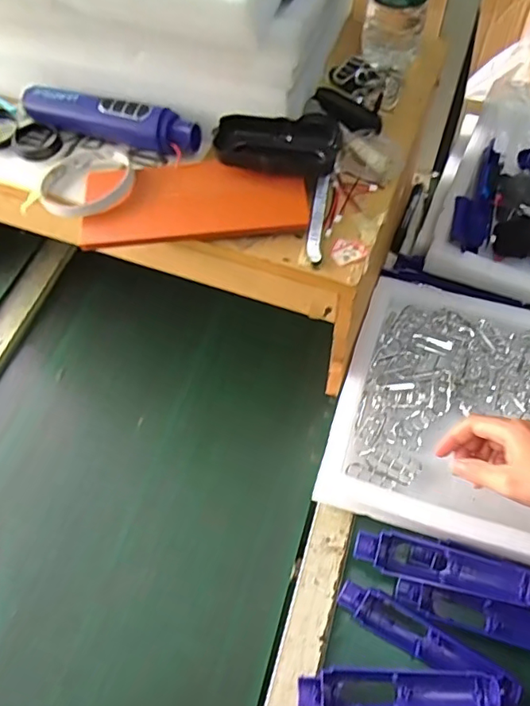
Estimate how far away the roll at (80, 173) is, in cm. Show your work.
Edge pixels: (40, 183), (134, 182)
Physical size ≈ 8.4 cm
Apparent size = √((134 - 40)² + (183 - 182)²) = 94 px
Focal length ≈ 530 px
Distance = focal length · physical size / apparent size = 530 · 8.4 / 94 = 47.4 cm
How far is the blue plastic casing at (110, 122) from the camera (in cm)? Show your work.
Edge pixels: (23, 93), (202, 142)
Physical size ≈ 17.5 cm
Apparent size = √((202 - 23)² + (142 - 93)²) = 186 px
Distance = focal length · physical size / apparent size = 530 · 17.5 / 186 = 49.9 cm
